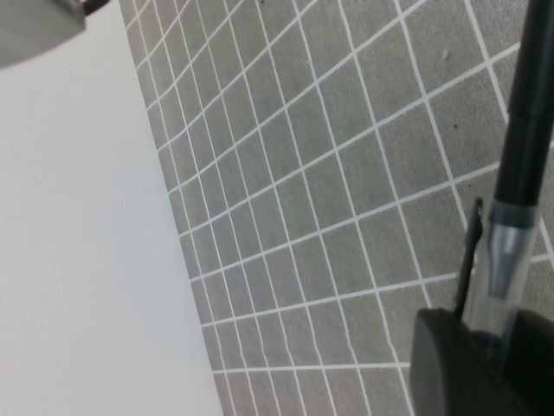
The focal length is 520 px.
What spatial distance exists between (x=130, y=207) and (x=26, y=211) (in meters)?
0.110

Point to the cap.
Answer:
(495, 277)

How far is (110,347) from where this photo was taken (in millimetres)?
562

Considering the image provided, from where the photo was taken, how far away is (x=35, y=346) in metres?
0.522

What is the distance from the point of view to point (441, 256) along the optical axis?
328 mm

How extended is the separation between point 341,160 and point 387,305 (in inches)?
4.35

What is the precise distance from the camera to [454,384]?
0.252 feet

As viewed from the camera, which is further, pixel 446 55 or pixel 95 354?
pixel 95 354

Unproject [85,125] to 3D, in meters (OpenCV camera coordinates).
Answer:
(-0.216, -0.105, 0.603)

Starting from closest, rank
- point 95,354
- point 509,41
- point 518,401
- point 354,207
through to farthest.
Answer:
point 518,401
point 509,41
point 354,207
point 95,354

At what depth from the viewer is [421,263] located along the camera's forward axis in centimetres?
34.1

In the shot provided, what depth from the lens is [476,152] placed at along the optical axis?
298mm

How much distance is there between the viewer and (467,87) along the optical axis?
0.297 metres

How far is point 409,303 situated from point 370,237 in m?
0.054

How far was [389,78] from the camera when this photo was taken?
0.342 meters

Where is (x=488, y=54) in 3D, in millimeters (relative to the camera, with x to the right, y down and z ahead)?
(116, -88, 284)

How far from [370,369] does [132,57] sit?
491mm

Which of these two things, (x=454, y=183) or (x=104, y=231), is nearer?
(x=454, y=183)
